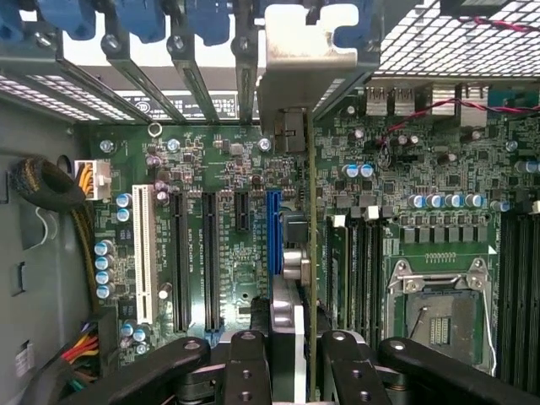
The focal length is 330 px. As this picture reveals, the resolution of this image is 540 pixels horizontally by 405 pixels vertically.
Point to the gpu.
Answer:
[310,253]

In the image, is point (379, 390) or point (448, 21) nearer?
point (379, 390)

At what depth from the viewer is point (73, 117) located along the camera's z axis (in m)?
0.18

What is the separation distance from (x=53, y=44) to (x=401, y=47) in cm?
13.3

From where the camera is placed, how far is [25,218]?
158mm

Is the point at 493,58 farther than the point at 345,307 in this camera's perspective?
No

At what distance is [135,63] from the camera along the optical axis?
0.11 m

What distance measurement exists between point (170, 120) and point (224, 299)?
0.12 m

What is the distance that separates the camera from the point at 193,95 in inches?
5.92

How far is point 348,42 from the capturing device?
0.10 meters

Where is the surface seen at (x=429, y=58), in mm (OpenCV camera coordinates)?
(77, -71, 158)

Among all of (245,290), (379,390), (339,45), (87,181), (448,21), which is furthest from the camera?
(245,290)

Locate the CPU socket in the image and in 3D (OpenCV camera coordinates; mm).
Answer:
(434, 309), at (114, 71, 228)

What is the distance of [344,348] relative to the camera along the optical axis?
0.321ft

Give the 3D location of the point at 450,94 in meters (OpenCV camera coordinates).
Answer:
(0.106, -0.065, 0.193)

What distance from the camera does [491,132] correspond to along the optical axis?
22.5 cm

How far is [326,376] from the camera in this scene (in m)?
0.09

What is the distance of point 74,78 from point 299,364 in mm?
130

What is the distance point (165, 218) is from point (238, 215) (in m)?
0.05
